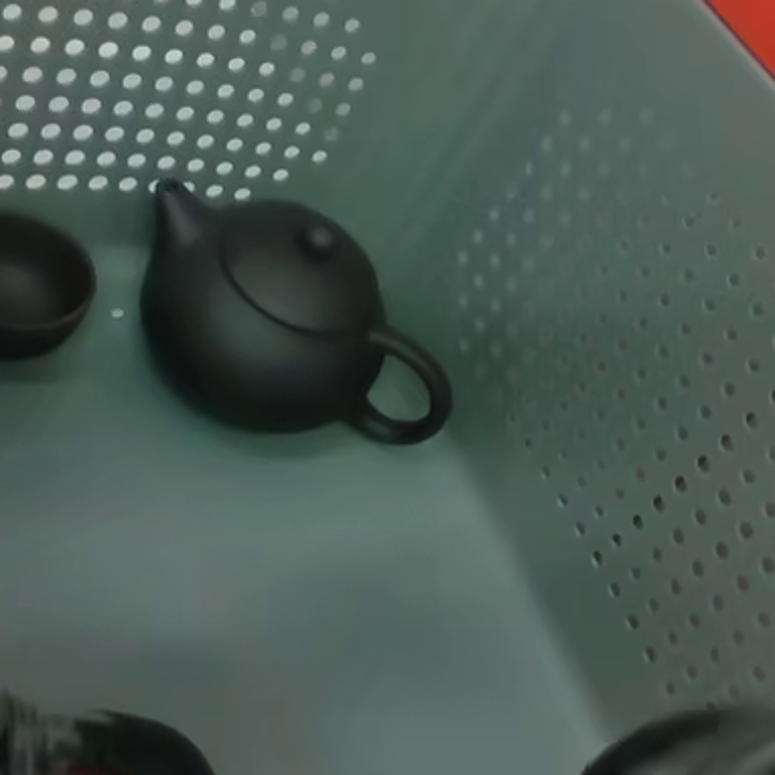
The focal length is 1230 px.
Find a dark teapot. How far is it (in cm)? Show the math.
Pixel: (266, 317)
Endpoints: (143, 294), (398, 333)
Apparent size = √((398 − 143)² + (333 − 294)²) = 258 px
Physical size ≈ 8.2 cm
Distance from the camera = focal length × physical size ÷ apparent size = 1230 × 8.2 ÷ 258 = 39.1 cm
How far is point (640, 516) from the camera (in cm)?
35.7
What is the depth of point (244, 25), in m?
0.365
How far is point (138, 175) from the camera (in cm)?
39.7
